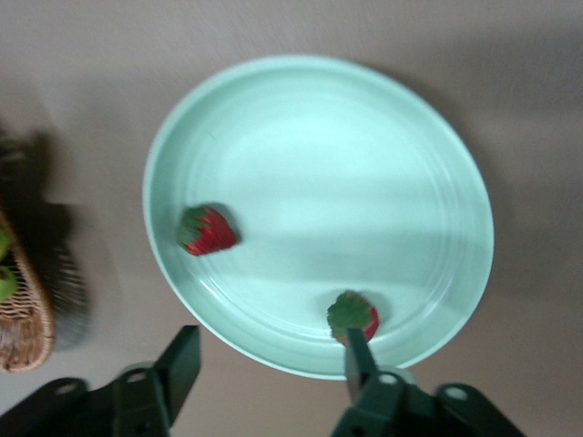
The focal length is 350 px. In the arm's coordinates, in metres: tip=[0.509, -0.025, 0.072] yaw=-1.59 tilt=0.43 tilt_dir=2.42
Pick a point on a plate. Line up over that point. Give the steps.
Plate: pixel (349, 188)
Where the gripper would land: (310, 273)
Gap right in the picture ≈ 0.023 m
Gap up in the picture ≈ 0.059 m
Picture right, in the arm's axes = (cos(yaw), sin(yaw)) = (cos(-1.59), sin(-1.59)) = (-0.019, -1.000)
Picture up, in the arm's axes = (-sin(yaw), cos(yaw)) = (1.000, -0.019)
Move = gap right × picture right + gap up × picture up = 0.023 × (-0.019, -1.000) + 0.059 × (1.000, -0.019) = (0.059, -0.024) m
Target = tip + move = (0.509, -0.025) + (0.059, -0.024) = (0.568, -0.049) m
Length of the move = √(0.059² + (-0.024)²) = 0.064 m
Already lined up (within 0.02 m)? 0.064 ≥ 0.02, so no
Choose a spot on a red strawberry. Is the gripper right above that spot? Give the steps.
Red strawberry: pixel (205, 232)
Where the gripper would land: (310, 273)
Gap right in the picture ≈ -0.061 m
Gap up in the picture ≈ 0.032 m
Picture right, in the arm's axes = (cos(yaw), sin(yaw)) = (cos(-1.59), sin(-1.59)) = (-0.019, -1.000)
Picture up, in the arm's axes = (-sin(yaw), cos(yaw)) = (1.000, -0.019)
Move = gap right × picture right + gap up × picture up = -0.061 × (-0.019, -1.000) + 0.032 × (1.000, -0.019) = (0.033, 0.060) m
Target = tip + move = (0.509, -0.025) + (0.033, 0.060) = (0.542, 0.035) m
Length of the move = √(0.033² + 0.060²) = 0.068 m
Lined up (within 0.02 m)? 0.068 ≥ 0.02, so no
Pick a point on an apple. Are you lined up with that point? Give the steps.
Apple: pixel (9, 282)
Where the gripper would land: (310, 273)
Gap right in the picture ≈ -0.233 m
Gap up in the picture ≈ -0.025 m
Picture right, in the arm's axes = (cos(yaw), sin(yaw)) = (cos(-1.59), sin(-1.59)) = (-0.019, -1.000)
Picture up, in the arm's axes = (-sin(yaw), cos(yaw)) = (1.000, -0.019)
Move = gap right × picture right + gap up × picture up = -0.233 × (-0.019, -1.000) + (-0.025) × (1.000, -0.019) = (-0.021, 0.233) m
Target = tip + move = (0.509, -0.025) + (-0.021, 0.233) = (0.488, 0.208) m
Length of the move = √((-0.021)² + 0.233²) = 0.234 m
Lined up (within 0.02 m)? 0.234 ≥ 0.02, so no
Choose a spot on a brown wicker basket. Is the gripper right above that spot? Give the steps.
Brown wicker basket: pixel (27, 320)
Where the gripper would land: (310, 273)
Gap right in the picture ≈ -0.287 m
Gap up in the picture ≈ -0.100 m
Picture right, in the arm's axes = (cos(yaw), sin(yaw)) = (cos(-1.59), sin(-1.59)) = (-0.019, -1.000)
Picture up, in the arm's axes = (-sin(yaw), cos(yaw)) = (1.000, -0.019)
Move = gap right × picture right + gap up × picture up = -0.287 × (-0.019, -1.000) + (-0.100) × (1.000, -0.019) = (-0.095, 0.289) m
Target = tip + move = (0.509, -0.025) + (-0.095, 0.289) = (0.414, 0.264) m
Length of the move = √((-0.095)² + 0.289²) = 0.304 m
Lined up (within 0.02 m)? 0.304 ≥ 0.02, so no
